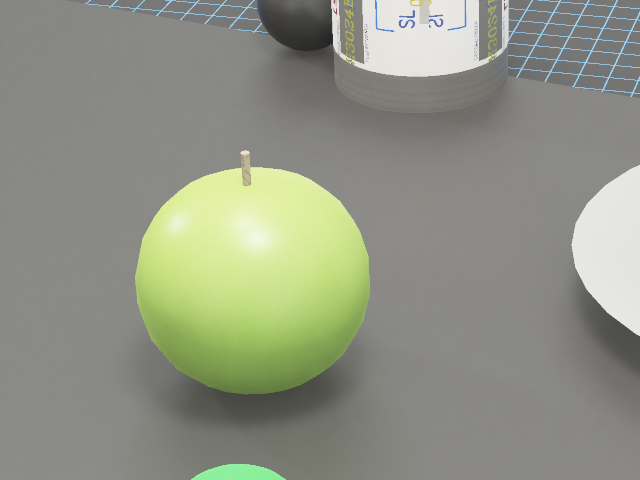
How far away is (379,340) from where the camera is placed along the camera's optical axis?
64.8 centimetres

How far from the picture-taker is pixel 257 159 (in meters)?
0.758

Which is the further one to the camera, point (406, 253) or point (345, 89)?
point (345, 89)

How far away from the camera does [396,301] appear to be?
0.668m

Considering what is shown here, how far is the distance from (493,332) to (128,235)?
137 mm

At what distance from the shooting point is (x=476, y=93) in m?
0.789

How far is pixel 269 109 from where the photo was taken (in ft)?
2.606

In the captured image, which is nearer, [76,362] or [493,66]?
[76,362]

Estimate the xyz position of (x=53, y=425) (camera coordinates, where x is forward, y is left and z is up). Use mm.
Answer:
(614, 77, -54)

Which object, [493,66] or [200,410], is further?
[493,66]

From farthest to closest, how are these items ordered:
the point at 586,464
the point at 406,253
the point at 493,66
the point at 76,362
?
the point at 493,66 → the point at 406,253 → the point at 76,362 → the point at 586,464

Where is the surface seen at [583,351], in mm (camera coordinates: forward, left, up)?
(638, -80, -34)

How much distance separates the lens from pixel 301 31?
0.819 metres

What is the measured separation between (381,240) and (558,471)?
0.465 ft

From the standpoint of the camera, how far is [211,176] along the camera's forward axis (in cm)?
61.4

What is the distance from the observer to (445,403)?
61.6cm

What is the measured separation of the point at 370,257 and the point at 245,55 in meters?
0.172

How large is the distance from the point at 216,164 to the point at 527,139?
113 millimetres

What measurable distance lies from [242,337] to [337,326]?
0.094ft

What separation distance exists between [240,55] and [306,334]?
0.871 ft

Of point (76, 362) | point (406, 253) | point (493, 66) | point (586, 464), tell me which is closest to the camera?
point (586, 464)

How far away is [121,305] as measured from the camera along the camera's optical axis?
0.673 metres

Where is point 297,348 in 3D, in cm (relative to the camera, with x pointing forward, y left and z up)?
(59.5, 0.6, -3.1)
